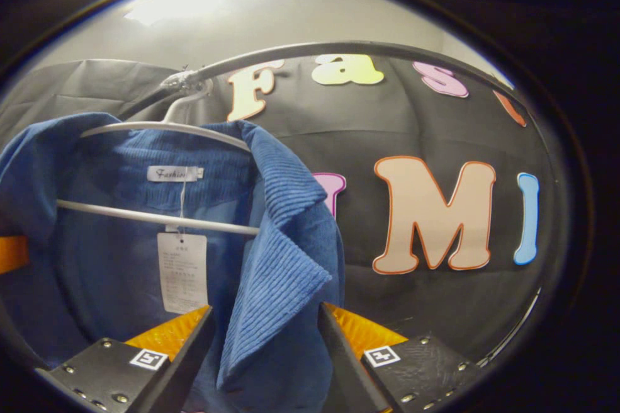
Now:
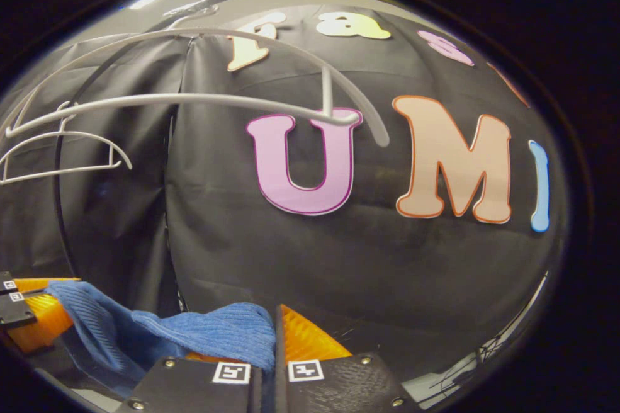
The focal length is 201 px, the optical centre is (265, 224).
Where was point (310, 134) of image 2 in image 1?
hidden
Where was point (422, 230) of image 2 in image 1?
[399, 282]
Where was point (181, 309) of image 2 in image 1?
hidden
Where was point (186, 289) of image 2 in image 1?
hidden
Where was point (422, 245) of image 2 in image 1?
[399, 297]
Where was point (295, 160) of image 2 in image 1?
hidden
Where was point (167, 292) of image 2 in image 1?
hidden
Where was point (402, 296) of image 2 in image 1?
hidden
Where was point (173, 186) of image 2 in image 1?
hidden
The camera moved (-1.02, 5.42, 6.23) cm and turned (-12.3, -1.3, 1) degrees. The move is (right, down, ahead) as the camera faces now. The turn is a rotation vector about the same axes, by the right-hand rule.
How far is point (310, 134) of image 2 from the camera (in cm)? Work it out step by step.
Same point in image 1: hidden, so can't triangulate
Depth by eye: about 41.6 cm
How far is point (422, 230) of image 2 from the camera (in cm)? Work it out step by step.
Same point in image 1: (399, 282)
Lens distortion: too large to triangulate
Depth by eye: about 32.9 cm
